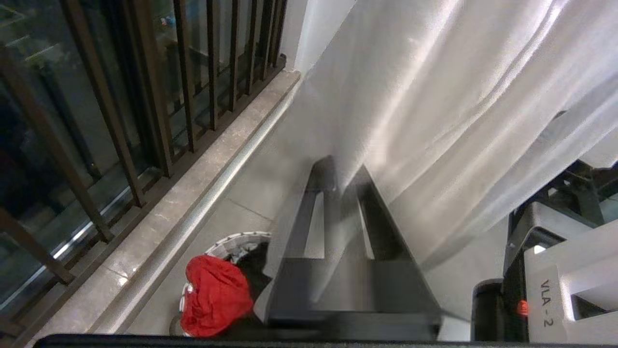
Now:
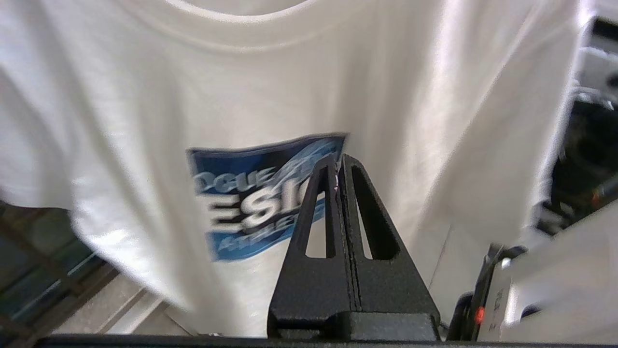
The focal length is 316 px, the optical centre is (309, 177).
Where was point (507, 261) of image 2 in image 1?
[541, 249]
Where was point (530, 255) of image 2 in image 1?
[574, 243]
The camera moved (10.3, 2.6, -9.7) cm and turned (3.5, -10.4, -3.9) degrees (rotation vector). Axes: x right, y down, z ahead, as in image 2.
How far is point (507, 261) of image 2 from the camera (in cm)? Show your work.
Same point in image 1: (541, 249)
Lens distortion: small
With the camera's turn undone = (541, 249) rotated by (-3.5, 10.4, 3.9) degrees = (643, 305)
Disparity in x = 643 - 507 = 136 px
Pixels from centre = 643 - 309 = 334 px
Depth = (focal length · move right - pixels from centre · move ahead) / disparity = (316 · 10.3 - 334 · (-9.7)) / 136 = (3254.8 - (-3239.8)) / 136 = 6494.6 / 136 = 47.8 cm
